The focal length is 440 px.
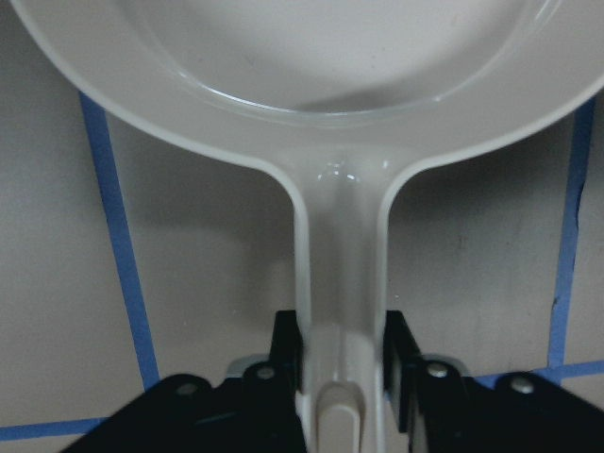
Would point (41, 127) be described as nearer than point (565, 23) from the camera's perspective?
No

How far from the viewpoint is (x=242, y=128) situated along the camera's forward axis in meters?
0.17

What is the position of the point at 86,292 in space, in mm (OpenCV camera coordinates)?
(-116, 35, 229)

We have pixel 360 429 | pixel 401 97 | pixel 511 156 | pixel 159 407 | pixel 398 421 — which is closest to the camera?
pixel 159 407

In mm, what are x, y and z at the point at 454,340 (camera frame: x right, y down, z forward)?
(84, 66, 255)

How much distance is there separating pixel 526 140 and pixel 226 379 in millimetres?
191

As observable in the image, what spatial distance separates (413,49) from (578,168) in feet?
0.37

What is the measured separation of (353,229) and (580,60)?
9.7cm

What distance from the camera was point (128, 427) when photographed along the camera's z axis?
8.9 centimetres

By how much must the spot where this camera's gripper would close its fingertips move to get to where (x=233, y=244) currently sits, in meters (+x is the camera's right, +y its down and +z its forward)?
(-0.051, -0.029, 0.068)

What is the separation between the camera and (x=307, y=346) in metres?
0.15

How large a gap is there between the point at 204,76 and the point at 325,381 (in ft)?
0.44

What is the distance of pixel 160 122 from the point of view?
0.14m

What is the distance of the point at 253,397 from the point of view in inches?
3.87

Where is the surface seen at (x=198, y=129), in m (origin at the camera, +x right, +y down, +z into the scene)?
(-0.038, -0.033, 0.151)

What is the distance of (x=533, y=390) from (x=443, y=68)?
138mm

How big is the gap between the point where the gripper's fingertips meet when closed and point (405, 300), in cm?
9.5

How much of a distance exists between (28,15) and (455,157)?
13.3 centimetres

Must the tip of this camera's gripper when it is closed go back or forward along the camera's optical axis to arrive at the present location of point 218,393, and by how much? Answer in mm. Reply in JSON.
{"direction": "back", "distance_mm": 51}

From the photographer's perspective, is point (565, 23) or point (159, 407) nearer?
point (159, 407)

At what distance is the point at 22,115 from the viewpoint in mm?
201

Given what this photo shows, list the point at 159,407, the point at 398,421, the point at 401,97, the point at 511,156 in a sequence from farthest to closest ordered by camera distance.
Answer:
the point at 511,156
the point at 401,97
the point at 398,421
the point at 159,407

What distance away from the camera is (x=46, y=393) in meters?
0.24

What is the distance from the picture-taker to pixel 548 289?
0.25 metres

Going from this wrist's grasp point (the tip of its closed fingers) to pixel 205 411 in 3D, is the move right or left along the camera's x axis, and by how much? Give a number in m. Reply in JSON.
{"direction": "left", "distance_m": 0.035}

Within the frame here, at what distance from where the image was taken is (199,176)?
21.6cm
